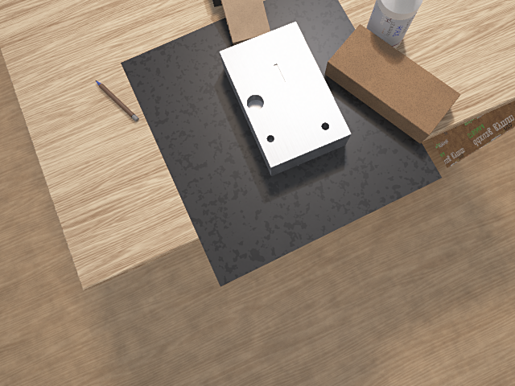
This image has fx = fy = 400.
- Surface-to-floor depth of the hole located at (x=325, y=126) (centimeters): 2.7
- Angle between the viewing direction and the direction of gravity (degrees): 12
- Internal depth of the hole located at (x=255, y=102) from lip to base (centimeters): 2.0
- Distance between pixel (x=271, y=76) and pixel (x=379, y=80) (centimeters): 18.2
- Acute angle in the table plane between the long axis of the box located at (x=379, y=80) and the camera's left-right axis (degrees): 40
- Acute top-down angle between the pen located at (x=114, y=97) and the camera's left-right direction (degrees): 44
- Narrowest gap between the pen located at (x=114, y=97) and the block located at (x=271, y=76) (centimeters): 17.3
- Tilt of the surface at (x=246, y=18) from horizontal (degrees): 23
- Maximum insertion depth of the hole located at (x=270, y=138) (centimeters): 2.3
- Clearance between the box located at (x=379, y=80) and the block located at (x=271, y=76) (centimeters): 2.3
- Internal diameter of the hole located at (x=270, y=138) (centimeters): 1.3
